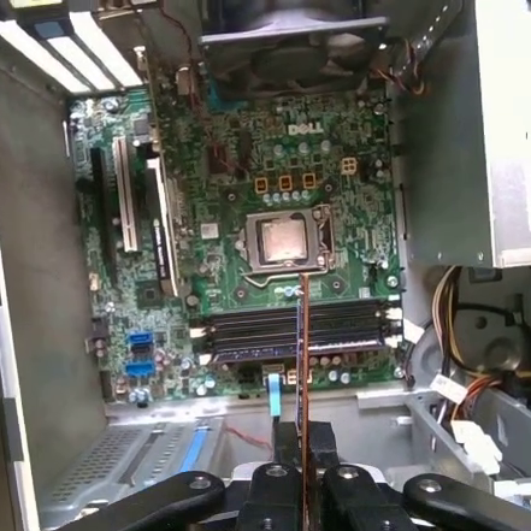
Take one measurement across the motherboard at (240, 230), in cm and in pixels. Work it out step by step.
Real size ≈ 24.2 cm
Endpoints: (84, 243), (394, 219)
Apparent size = √((394 − 84)² + (243 − 219)²) = 311 px
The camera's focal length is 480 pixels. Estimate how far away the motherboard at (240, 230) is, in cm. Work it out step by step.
Distance = focal length × real size ÷ apparent size = 480 × 24.2 ÷ 311 = 37.4 cm
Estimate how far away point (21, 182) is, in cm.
29.6
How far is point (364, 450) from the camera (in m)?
0.399
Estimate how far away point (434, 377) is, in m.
0.387
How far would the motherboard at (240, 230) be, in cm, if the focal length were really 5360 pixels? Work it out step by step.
Distance = focal length × real size ÷ apparent size = 5360 × 24.2 ÷ 311 = 417.1 cm
